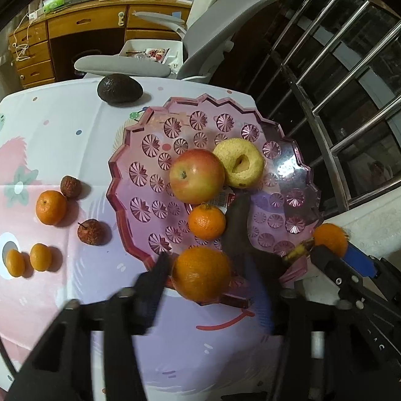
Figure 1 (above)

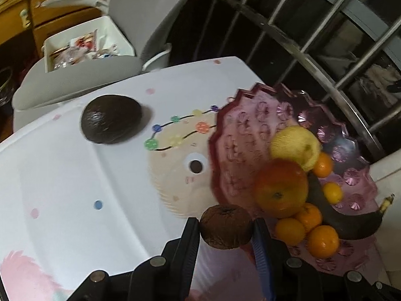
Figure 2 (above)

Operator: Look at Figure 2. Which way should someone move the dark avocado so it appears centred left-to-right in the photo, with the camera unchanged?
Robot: right
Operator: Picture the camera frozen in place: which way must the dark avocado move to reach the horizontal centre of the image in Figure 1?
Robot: right
